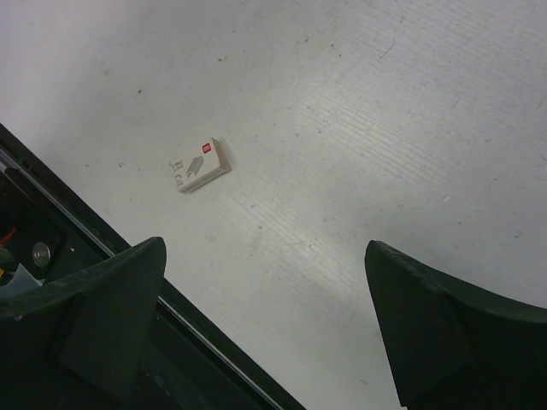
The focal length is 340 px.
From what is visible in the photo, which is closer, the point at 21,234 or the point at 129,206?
the point at 129,206

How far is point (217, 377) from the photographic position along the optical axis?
32.8 centimetres

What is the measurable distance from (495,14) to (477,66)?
3.8 cm

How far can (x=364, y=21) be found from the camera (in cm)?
27.3

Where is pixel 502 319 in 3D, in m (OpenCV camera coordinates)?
(0.043, 0.022, 0.063)

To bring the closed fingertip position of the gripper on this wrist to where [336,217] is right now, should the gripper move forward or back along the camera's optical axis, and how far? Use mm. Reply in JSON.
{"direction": "forward", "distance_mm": 135}

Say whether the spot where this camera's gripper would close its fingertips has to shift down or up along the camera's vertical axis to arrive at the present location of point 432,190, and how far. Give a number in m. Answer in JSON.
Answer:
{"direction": "up", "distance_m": 0.029}

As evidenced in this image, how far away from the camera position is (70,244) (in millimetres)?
392

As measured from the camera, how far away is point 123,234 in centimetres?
36.5

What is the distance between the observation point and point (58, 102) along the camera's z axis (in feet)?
1.302

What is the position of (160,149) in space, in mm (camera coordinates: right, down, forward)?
(-115, -56, 346)

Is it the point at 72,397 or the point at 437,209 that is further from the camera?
the point at 437,209

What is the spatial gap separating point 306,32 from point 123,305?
26.9cm

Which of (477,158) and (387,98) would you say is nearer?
(477,158)

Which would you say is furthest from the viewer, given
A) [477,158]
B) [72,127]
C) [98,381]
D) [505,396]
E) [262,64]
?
[72,127]

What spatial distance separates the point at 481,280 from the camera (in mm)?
247

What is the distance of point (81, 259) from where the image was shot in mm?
387

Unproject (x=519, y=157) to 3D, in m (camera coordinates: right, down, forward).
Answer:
(0.177, -0.033, 0.237)

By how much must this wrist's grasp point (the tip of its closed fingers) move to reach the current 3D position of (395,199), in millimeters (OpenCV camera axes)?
(101, -22, 118)

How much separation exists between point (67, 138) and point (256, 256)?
0.895 feet

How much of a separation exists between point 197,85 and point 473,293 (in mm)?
307

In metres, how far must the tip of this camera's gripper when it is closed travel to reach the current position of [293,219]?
0.150

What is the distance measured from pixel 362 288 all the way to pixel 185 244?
6.90 inches

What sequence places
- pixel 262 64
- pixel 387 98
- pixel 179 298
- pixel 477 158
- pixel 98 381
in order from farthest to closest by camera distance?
1. pixel 179 298
2. pixel 262 64
3. pixel 387 98
4. pixel 477 158
5. pixel 98 381

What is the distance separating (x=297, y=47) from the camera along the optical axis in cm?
29.3

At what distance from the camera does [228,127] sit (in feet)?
1.043

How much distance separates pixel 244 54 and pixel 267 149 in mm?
93
